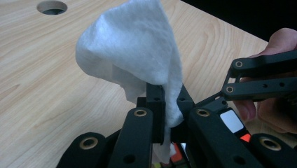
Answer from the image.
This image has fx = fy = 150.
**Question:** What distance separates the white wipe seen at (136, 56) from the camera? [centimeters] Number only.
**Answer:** 8.5

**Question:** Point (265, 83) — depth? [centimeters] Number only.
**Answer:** 10.8

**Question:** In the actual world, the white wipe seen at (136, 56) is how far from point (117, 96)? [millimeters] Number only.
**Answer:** 123

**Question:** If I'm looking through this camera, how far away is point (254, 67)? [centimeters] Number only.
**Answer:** 11.4

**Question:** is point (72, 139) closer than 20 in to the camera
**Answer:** Yes

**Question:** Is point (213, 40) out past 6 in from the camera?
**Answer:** Yes

